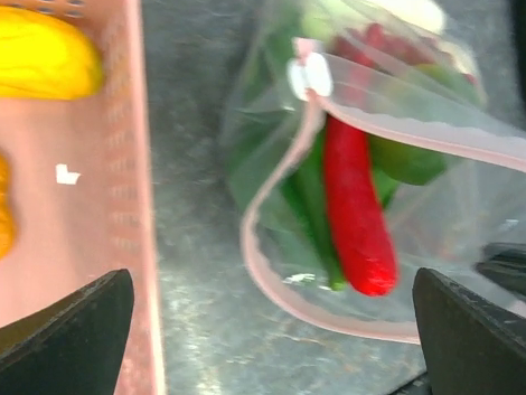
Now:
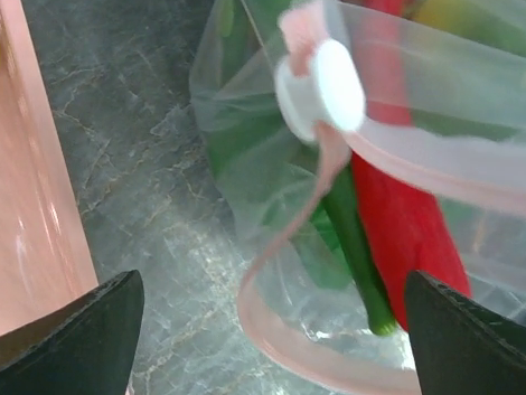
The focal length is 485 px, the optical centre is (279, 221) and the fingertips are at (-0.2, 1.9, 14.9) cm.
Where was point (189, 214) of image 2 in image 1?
[206, 218]
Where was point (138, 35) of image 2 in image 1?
[189, 86]
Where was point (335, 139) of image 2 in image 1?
[314, 102]
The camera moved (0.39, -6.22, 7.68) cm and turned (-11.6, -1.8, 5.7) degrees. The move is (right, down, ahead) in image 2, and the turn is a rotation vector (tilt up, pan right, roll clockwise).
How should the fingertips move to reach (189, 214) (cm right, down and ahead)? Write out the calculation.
In image 1: (206, 218)
Lens distortion: small
Without the rotation = (206, 218) rotated by (11.6, 1.8, -5.7) degrees = (215, 125)
Shift in y = 125 - 214 = -89 px
Pixels from centre = 125 - 221 = -96 px
Depth = (focal length · move down - pixels from centre · move ahead) / shift = (485 · (-6.22) - (-96) · 7.68) / (-89) = (-3016.7 - (-737.28)) / (-89) = -2279.42 / (-89) = 25.6 cm
Right of the camera = (x - centre x) · depth / focal length = (189 - 279) · 25.6 / 485 = -4.8 cm
Down from the camera = (y - centre y) · depth / focal length = (214 - 221) · 25.6 / 485 = -0.4 cm
Offset = (right, down, depth) - fingertips = (-4.8, -0.4, 25.6) - (-0.2, 1.9, 14.9) = (-4.6, -2.3, 10.7) cm
Is that point where the fingertips would close? no
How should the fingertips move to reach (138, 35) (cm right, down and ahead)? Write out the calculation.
In image 1: (189, 86)
Lens distortion: small
Without the rotation = (189, 86) rotated by (11.6, 1.8, -5.7) degrees = (179, -16)
Shift in y = -16 - 35 = -51 px
Pixels from centre = -16 - 221 = -237 px
Depth = (focal length · move down - pixels from centre · move ahead) / shift = (485 · (-6.22) - (-237) · 7.68) / (-51) = (-3016.7 - (-1820.16)) / (-51) = -1196.54 / (-51) = 23.5 cm
Right of the camera = (x - centre x) · depth / focal length = (138 - 279) · 23.5 / 485 = -6.8 cm
Down from the camera = (y - centre y) · depth / focal length = (35 - 221) · 23.5 / 485 = -9.0 cm
Offset = (right, down, depth) - fingertips = (-6.8, -9.0, 23.5) - (-0.2, 1.9, 14.9) = (-6.6, -10.9, 8.6) cm
Is that point where the fingertips would close? no
